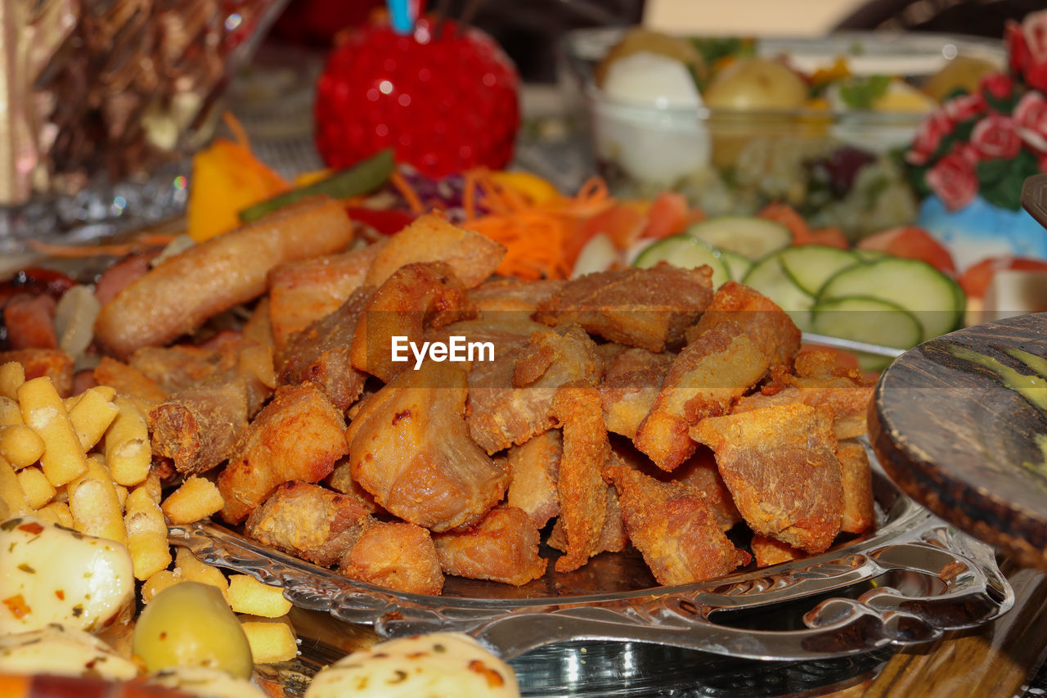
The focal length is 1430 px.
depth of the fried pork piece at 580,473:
0.411 m
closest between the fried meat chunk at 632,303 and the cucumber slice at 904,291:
the fried meat chunk
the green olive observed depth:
0.348 m
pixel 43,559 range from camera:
0.364 m
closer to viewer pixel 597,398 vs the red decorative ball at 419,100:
pixel 597,398
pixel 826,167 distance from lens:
0.716 m
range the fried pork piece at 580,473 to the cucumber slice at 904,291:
0.223 m
